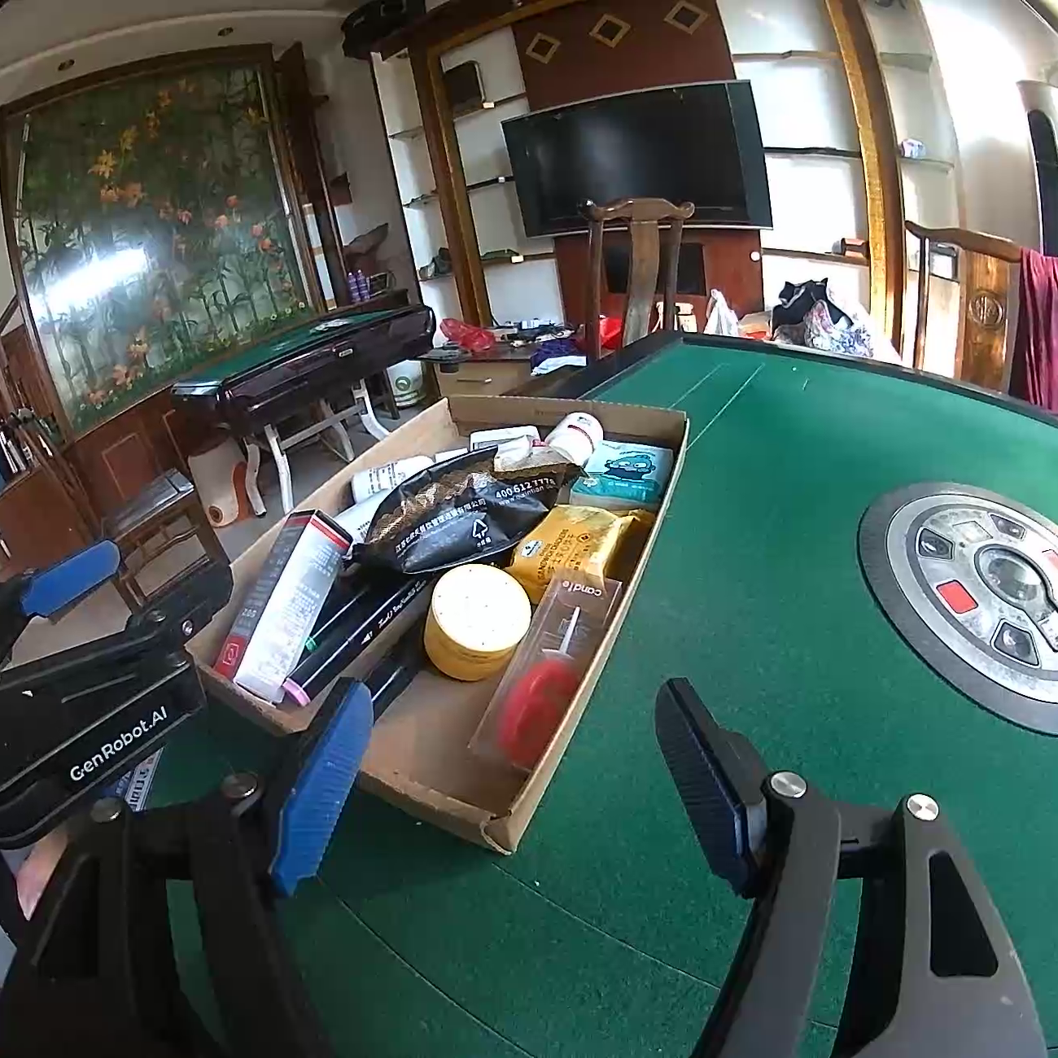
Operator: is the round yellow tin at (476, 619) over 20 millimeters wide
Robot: yes
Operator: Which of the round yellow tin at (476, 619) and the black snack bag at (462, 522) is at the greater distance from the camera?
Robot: the black snack bag
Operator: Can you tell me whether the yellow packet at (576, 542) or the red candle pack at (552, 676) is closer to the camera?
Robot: the red candle pack
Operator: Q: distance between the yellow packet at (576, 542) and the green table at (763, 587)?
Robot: 10.4 centimeters
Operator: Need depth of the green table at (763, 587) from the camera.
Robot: 24.1 centimeters
